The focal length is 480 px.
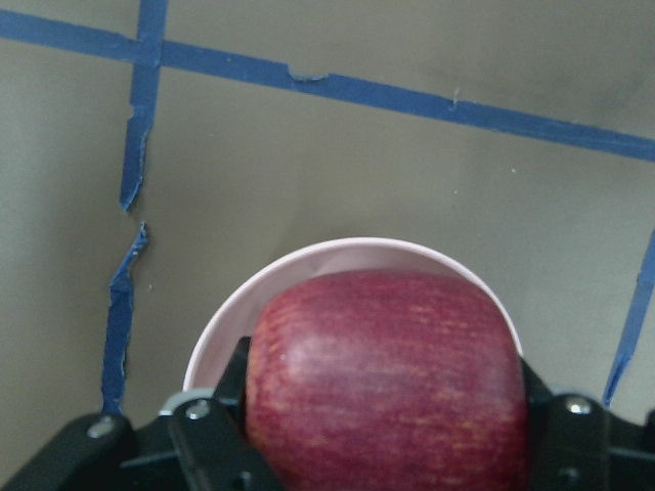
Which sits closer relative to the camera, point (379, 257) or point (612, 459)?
point (612, 459)

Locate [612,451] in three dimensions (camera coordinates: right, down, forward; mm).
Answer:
(57, 43, 98)

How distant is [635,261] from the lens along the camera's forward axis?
0.23 metres

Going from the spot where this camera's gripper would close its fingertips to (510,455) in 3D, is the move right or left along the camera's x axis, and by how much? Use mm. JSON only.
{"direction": "right", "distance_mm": 29}

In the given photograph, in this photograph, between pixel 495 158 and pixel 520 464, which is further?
pixel 495 158

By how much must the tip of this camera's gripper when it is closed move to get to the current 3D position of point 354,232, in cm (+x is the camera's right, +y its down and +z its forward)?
(-0.3, -4.4, 5.1)

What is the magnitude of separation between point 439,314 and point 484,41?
13.6 centimetres

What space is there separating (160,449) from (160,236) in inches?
4.50

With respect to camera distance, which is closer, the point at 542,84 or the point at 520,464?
the point at 520,464

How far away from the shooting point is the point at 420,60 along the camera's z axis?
0.20m

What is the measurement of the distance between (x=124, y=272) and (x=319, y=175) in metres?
0.09

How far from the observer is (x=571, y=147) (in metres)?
0.22

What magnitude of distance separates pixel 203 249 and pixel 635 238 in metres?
0.20

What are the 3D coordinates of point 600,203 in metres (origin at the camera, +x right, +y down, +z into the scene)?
(0.124, -0.019, 0.224)

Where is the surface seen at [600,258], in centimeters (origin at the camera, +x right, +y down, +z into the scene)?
(12.7, 0.7, 23.0)

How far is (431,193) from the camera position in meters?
0.21

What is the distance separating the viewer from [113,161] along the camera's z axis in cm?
19.1

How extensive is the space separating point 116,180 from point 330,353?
128mm

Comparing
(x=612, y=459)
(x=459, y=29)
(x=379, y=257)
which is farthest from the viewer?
(x=459, y=29)

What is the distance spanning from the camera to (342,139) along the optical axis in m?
0.20

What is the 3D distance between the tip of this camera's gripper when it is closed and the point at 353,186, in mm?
79

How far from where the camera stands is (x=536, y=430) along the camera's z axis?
0.355 ft

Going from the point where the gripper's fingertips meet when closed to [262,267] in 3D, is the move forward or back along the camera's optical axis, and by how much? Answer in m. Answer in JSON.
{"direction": "forward", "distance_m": 0.049}

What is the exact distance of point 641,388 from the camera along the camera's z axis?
24.8 centimetres

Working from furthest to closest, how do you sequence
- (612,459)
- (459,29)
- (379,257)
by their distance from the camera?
(459,29), (379,257), (612,459)

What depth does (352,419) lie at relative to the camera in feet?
0.35
